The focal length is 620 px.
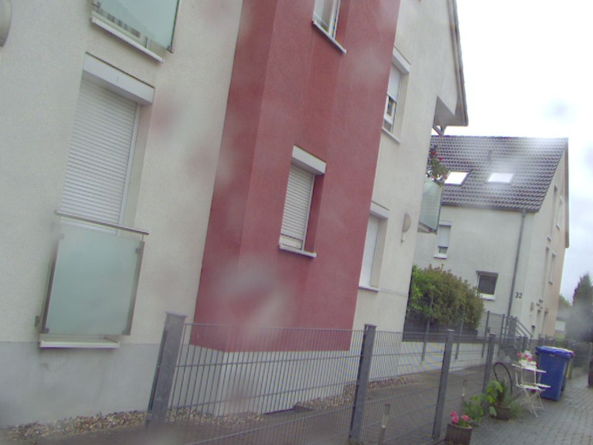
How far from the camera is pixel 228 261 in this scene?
23.9 ft

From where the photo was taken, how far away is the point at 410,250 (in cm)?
1316

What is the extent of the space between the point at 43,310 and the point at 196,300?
6.72 feet

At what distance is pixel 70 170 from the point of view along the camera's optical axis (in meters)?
6.01

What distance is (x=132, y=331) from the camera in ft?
21.4

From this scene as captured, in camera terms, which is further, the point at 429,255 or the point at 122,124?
the point at 429,255

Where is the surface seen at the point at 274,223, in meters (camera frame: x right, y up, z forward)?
(-0.27, -0.02, 7.74)

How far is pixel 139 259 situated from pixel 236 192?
1.45m

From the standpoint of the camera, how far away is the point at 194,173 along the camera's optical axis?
7.23 m

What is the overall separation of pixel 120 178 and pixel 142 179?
21 cm

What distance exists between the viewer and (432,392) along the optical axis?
22.2 ft

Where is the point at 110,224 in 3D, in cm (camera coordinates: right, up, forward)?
(-187, -3, 648)

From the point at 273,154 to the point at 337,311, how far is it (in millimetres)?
2829

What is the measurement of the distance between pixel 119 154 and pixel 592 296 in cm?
3313

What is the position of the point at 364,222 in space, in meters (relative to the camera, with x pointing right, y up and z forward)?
(1.10, -0.01, 9.91)

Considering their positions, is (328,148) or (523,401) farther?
(523,401)

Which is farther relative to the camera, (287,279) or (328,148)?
(328,148)

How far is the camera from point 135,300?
6.46 meters

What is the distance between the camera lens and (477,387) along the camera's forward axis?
28.7 ft

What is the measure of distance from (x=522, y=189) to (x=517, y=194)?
0.58 m

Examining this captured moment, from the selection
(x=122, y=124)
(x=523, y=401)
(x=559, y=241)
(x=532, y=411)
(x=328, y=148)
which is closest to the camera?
(x=122, y=124)

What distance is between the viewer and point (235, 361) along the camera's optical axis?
7253 millimetres

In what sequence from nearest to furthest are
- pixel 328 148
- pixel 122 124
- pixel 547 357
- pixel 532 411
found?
1. pixel 122 124
2. pixel 328 148
3. pixel 532 411
4. pixel 547 357
